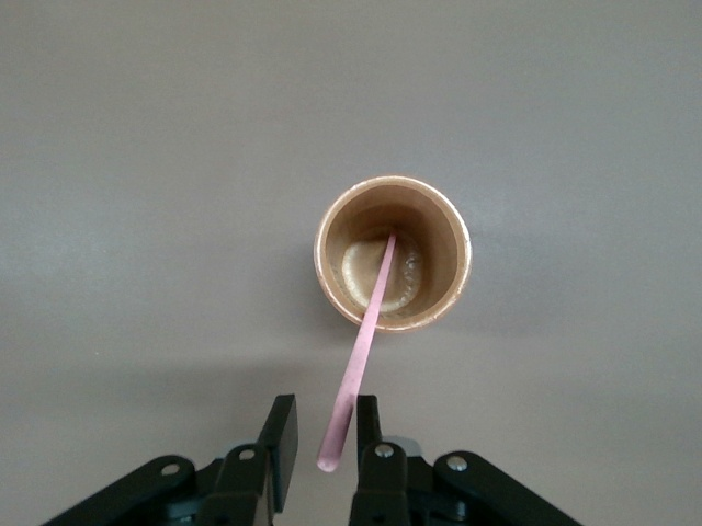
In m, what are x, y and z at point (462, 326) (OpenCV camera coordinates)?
(0.084, 0.048, 0.329)

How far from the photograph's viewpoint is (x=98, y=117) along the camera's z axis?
349 millimetres

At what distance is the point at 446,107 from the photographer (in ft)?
1.120

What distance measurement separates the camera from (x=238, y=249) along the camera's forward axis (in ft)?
1.109

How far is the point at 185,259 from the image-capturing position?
1.111 feet

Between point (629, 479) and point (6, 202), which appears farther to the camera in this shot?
point (6, 202)

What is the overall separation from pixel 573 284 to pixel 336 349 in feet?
0.628

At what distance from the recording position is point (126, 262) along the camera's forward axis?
1.115 feet

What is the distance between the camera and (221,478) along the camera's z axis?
0.347ft

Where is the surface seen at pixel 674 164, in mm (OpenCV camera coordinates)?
(254, -79, 334)

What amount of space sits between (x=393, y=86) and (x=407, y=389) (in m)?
0.243

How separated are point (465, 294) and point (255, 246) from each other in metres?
0.170

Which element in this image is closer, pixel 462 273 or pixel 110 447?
pixel 462 273

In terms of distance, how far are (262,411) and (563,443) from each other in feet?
0.761

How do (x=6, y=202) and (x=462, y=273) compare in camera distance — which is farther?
(x=6, y=202)

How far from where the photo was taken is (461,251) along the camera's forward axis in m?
0.206

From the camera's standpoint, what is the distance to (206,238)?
33.9 cm

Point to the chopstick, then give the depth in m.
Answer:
(362,350), 0.193 m
